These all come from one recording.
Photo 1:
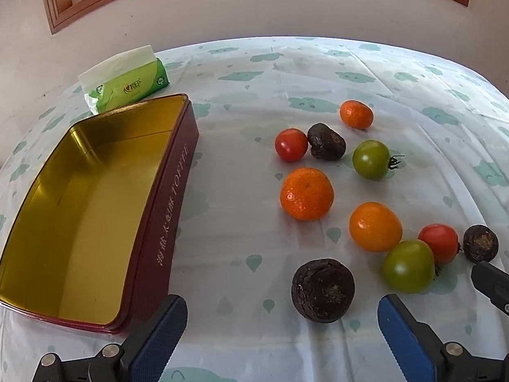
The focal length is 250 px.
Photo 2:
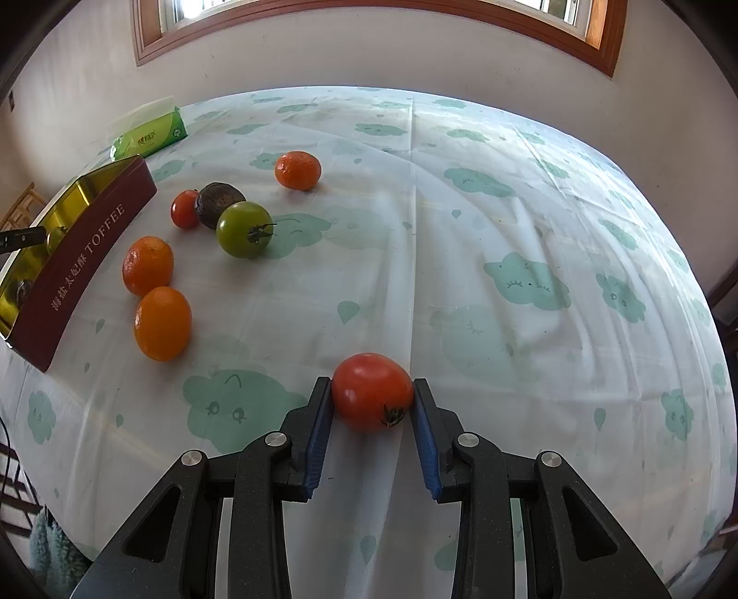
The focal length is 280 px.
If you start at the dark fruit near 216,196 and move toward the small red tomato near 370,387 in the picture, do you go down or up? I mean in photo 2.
down
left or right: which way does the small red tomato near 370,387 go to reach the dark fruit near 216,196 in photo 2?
left
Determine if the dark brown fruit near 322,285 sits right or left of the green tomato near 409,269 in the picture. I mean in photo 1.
left
